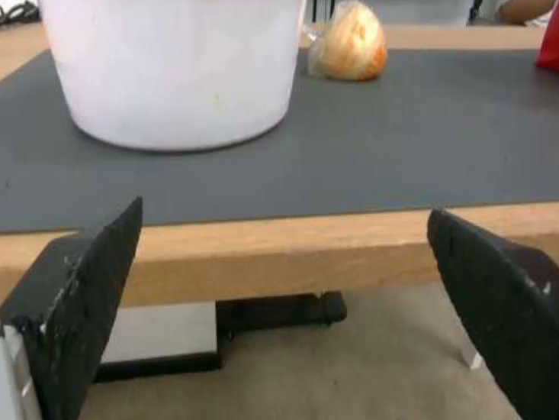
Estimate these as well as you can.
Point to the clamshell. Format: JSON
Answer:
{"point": null}
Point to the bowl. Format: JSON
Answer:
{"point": [175, 45]}
